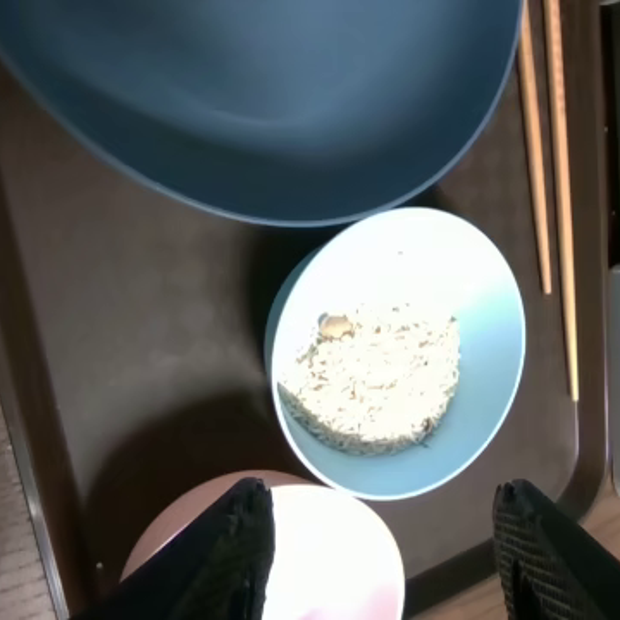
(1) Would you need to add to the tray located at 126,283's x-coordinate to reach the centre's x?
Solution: yes
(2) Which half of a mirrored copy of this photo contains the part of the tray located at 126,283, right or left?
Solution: right
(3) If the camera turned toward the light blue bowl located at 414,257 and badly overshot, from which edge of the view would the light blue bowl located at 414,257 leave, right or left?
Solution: left
